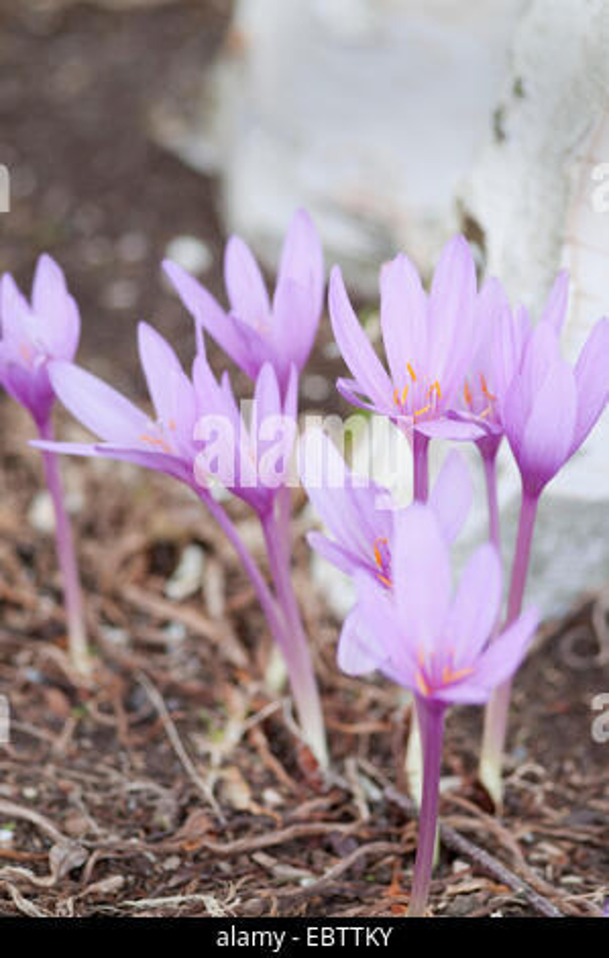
How far is the flower center seen at column 436, row 677 located from the pale purple petal seen at column 420, row 573 in centimetres? -> 2.6cm
How far is the colchicum flower seen at column 206, row 453 located from the small stick seen at column 479, row 859 in centimetres? -> 14.8cm
Please tell me the depth of the pale purple petal seen at column 420, row 573 as seen from the camera. Answer in centimetres. -> 48.9cm
Find the depth of the point at column 607, row 90. Answer in centimetres. -> 60.8cm
Could you tell me how far apart the point at column 231, row 325 and the flower stem seen at column 414, row 724 really are in centimetres? -> 13.6cm
From the camera's viewpoint, is the flower stem seen at column 414, row 724 closer in than the flower center seen at column 436, row 677? -> nope
